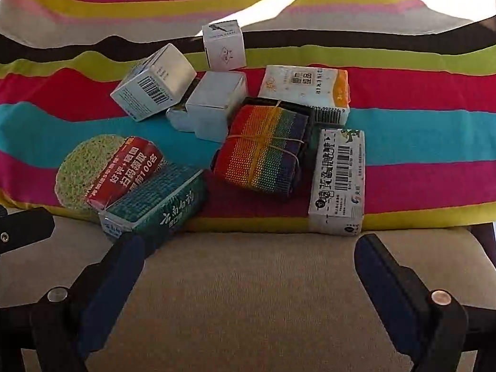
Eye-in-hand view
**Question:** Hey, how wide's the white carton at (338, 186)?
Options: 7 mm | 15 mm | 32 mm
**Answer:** 32 mm

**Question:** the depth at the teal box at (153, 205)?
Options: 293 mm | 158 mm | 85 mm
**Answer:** 158 mm

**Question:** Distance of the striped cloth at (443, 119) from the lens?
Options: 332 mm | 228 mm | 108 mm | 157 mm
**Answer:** 228 mm

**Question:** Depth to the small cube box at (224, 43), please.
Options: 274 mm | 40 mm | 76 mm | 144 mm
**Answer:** 274 mm

